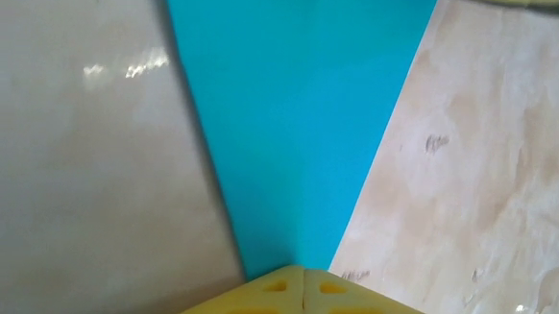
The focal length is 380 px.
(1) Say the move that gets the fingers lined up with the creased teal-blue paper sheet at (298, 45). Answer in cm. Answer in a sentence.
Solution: Move 0.2 cm to the left and 5.5 cm up.
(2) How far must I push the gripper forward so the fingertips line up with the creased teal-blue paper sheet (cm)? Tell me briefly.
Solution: Close to 2.0 cm.
